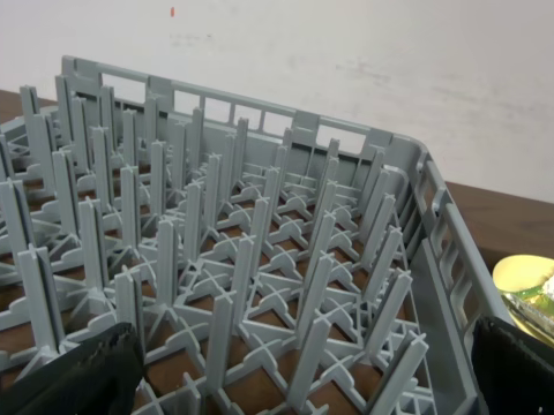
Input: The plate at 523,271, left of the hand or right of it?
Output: right
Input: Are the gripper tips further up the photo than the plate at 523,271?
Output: no
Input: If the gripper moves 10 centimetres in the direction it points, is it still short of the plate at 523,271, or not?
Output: yes
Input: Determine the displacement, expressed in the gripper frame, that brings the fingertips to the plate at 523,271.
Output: 24.7 centimetres to the right / 17.4 centimetres down / 27.2 centimetres forward
